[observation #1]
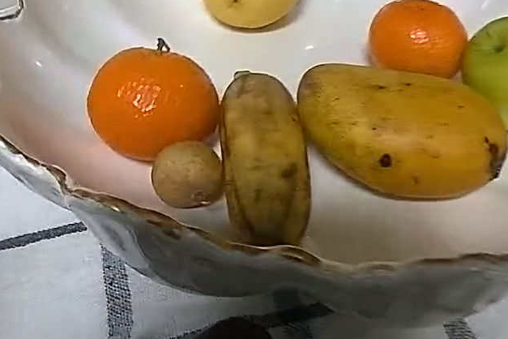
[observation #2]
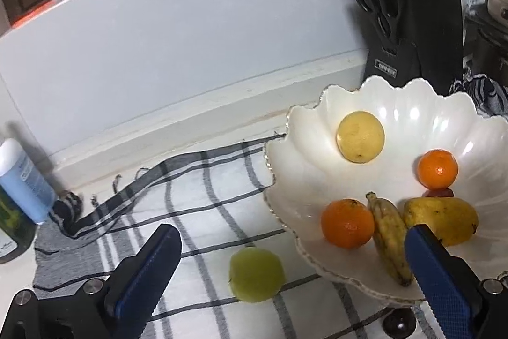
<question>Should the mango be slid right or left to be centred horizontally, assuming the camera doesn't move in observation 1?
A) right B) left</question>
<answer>B</answer>
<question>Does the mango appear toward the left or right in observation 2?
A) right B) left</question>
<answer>A</answer>
